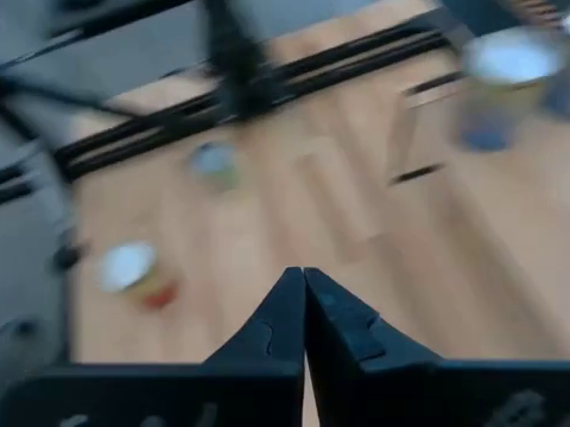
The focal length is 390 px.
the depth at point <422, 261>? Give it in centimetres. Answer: Around 51.8 cm.
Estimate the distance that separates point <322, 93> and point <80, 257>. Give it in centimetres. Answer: Roughly 50.4 cm.
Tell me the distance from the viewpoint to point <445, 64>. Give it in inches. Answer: I'd say 27.0 in.
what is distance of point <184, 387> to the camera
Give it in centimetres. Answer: The camera is 3.4 cm from point <184, 387>.
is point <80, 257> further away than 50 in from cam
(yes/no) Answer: No
